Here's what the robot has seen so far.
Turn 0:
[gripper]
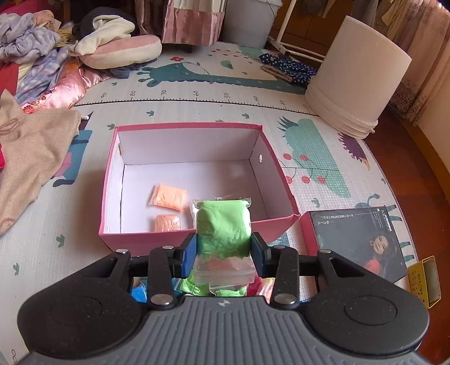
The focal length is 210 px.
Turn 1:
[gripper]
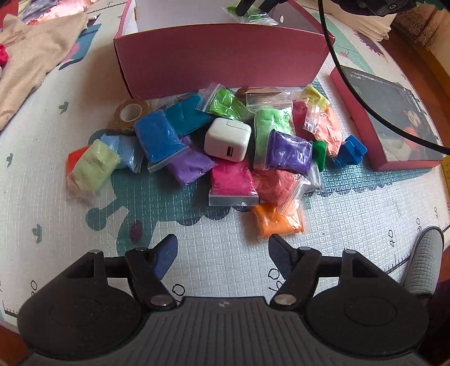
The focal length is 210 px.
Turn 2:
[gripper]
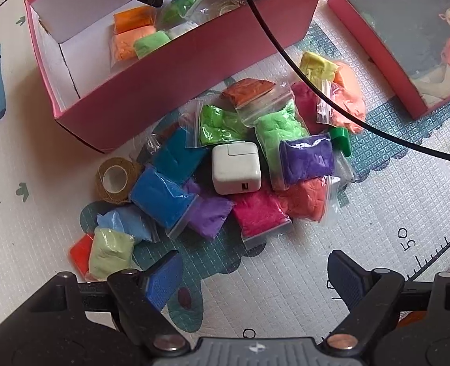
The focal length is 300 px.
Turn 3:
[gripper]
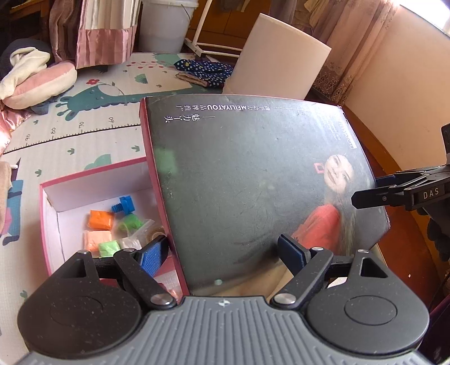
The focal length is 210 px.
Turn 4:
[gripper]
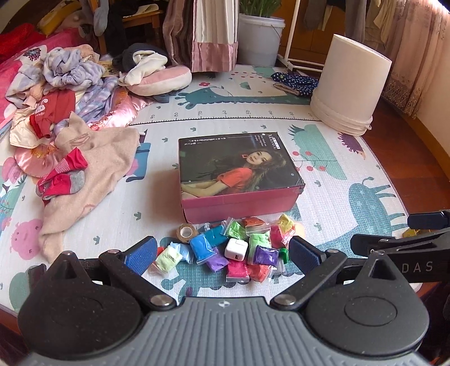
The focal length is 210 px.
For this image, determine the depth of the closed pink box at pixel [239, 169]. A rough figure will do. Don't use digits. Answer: four hundred eighty-seven millimetres
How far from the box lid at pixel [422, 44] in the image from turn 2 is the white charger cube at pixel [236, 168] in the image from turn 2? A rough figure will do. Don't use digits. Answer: two hundred ninety-nine millimetres
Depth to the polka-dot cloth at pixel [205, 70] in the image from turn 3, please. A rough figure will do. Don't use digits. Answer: nine hundred twelve millimetres
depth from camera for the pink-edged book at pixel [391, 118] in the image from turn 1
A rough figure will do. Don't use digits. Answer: two hundred seventy-two millimetres
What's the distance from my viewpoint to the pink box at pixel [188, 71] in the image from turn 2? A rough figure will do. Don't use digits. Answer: two hundred sixty-four millimetres
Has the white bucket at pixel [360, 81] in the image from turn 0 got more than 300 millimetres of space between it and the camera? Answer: yes
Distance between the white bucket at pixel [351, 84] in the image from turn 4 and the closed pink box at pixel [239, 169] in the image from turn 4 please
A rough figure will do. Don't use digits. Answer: six hundred twenty-eight millimetres
